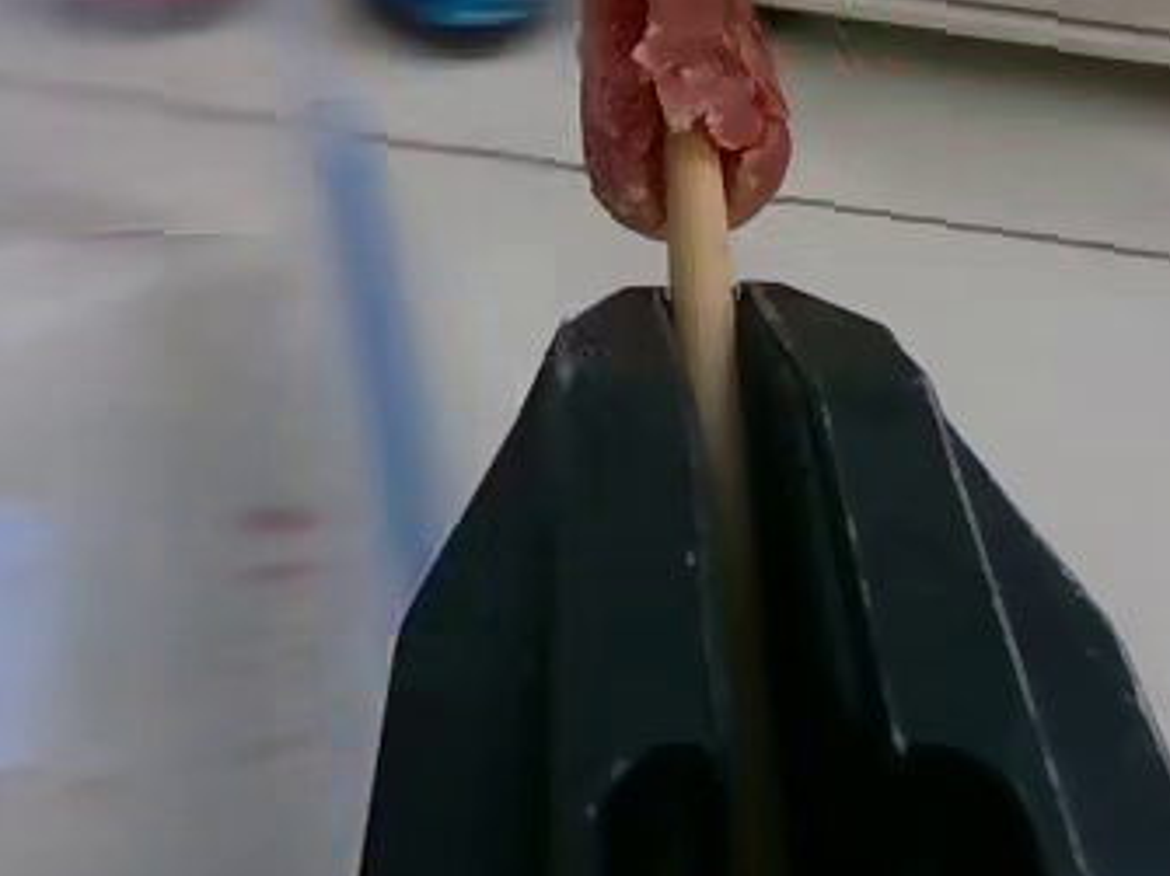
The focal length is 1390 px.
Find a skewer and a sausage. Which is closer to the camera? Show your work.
Skewer: at (707, 322), depth ≈ 9.3 cm
Sausage: at (679, 75), depth ≈ 11.5 cm
Compare the depths: 9.3 < 11.5
Closer: skewer
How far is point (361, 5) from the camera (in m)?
0.348
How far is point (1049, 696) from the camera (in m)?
0.062
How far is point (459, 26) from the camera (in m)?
0.342
